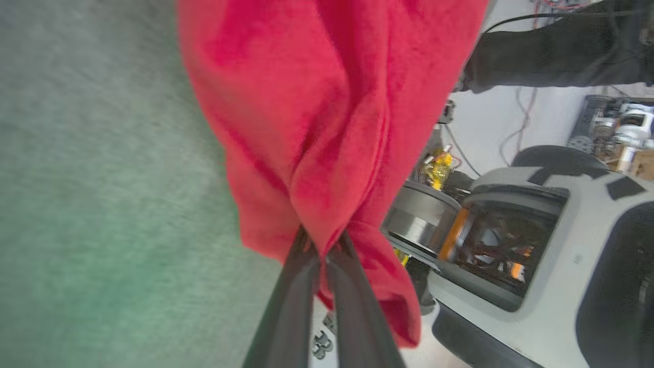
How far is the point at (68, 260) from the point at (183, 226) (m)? 0.03
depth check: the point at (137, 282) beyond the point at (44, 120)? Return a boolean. true
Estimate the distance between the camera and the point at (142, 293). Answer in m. 0.09
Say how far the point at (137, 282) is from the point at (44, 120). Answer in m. 0.06
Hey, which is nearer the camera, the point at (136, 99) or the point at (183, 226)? point at (136, 99)
